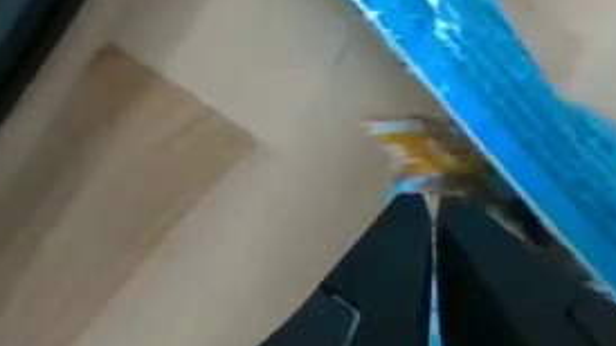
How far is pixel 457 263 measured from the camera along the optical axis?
0.087 metres

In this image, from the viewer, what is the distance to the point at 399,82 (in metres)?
0.153

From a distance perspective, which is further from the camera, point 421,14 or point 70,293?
point 70,293

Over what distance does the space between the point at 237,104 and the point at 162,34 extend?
0.022 meters

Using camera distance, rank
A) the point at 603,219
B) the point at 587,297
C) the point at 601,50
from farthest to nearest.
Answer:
the point at 601,50 → the point at 603,219 → the point at 587,297

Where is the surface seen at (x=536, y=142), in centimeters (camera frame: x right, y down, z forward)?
(3.9, -0.5, 12.2)

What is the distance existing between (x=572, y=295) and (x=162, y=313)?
0.104 meters

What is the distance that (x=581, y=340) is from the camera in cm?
6.4

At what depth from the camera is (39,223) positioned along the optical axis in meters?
0.160

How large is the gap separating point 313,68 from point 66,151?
5.5 centimetres

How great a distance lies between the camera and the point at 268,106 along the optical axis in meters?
0.156

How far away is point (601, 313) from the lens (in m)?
0.069

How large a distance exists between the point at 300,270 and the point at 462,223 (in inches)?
2.65

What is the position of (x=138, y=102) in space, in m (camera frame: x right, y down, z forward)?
(-0.036, -0.015, 0.158)

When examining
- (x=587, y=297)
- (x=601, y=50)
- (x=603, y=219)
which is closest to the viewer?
(x=587, y=297)

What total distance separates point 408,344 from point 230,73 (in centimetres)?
10.1

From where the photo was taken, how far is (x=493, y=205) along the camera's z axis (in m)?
0.129

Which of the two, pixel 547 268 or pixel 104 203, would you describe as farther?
pixel 104 203

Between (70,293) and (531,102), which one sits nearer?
(531,102)

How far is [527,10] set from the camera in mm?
150

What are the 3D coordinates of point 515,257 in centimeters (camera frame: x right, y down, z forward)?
(2.4, 1.0, 8.3)

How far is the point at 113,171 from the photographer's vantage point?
0.159 m

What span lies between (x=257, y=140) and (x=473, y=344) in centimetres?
8.3
